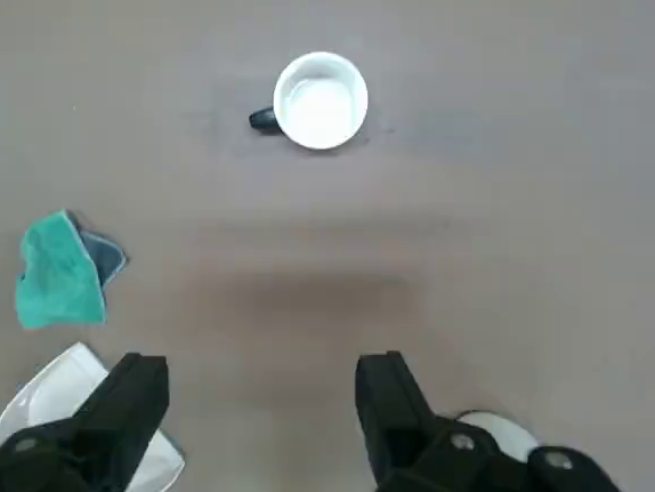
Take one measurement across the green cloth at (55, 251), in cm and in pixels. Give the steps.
True span ≈ 13.7 cm
Endpoints: (52, 214), (61, 322)
Span in pixels = √((61 - 52)² + (322 - 214)²) = 108 px
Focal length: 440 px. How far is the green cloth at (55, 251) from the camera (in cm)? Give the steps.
Depth = focal length · true span / span in pixels = 440 · 13.7 / 108 = 55.8 cm
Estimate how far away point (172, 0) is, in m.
0.514
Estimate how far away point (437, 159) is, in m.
0.540
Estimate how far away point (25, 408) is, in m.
0.585
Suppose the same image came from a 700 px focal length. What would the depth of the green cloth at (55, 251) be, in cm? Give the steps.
Depth = focal length · true span / span in pixels = 700 · 13.7 / 108 = 88.8 cm
